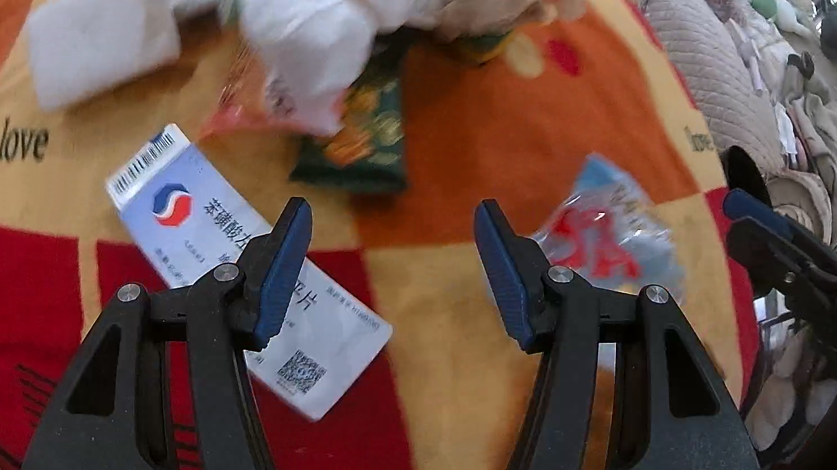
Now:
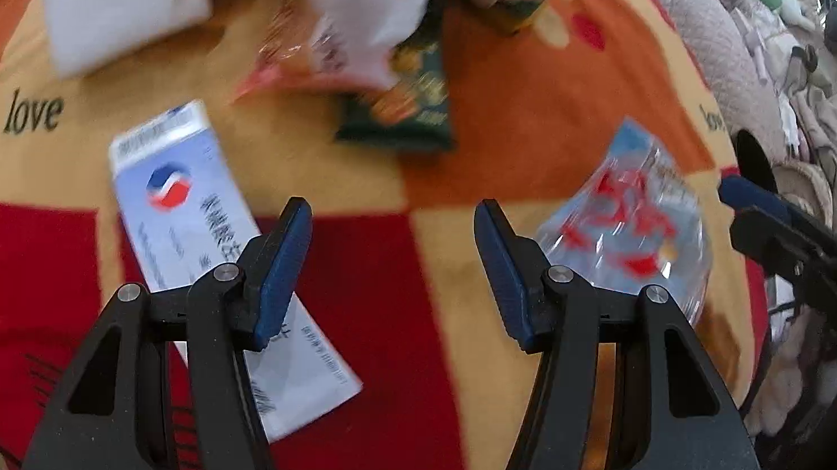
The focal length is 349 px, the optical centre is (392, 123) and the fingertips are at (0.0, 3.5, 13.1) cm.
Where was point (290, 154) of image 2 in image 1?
[251, 192]
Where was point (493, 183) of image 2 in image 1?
[451, 221]
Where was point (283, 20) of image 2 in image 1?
[243, 62]
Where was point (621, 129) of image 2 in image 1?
[586, 164]
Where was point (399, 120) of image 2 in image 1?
[351, 161]
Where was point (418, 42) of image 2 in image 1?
[376, 81]
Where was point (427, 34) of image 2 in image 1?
[384, 73]
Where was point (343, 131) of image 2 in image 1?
[298, 171]
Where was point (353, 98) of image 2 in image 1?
[307, 139]
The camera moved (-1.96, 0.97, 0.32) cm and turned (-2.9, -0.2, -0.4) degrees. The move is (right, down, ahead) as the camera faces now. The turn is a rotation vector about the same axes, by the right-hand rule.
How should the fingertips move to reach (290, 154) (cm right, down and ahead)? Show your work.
Match in image 1: (251, 192)
Lens distortion: too large to triangulate
Estimated depth ≈ 13.9 cm
Right of the camera ≈ -4.2 cm
Down from the camera ≈ 1.3 cm
From the fingertips = (right, down, depth) - fingertips = (-4.2, 1.3, 13.9) - (0.0, 3.5, 13.1) = (-4.2, -2.2, 0.8) cm
Is that point where the fingertips would close? no
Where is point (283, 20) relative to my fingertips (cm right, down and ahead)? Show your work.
Match in image 1: (243, 62)
Lens distortion: too large to triangulate
Estimated depth ≈ 13.9 cm
Right of the camera ≈ -4.6 cm
Down from the camera ≈ -4.4 cm
From the fingertips = (right, down, depth) - fingertips = (-4.6, -4.4, 13.9) - (0.0, 3.5, 13.1) = (-4.6, -7.9, 0.8) cm
Is that point where the fingertips would close? no
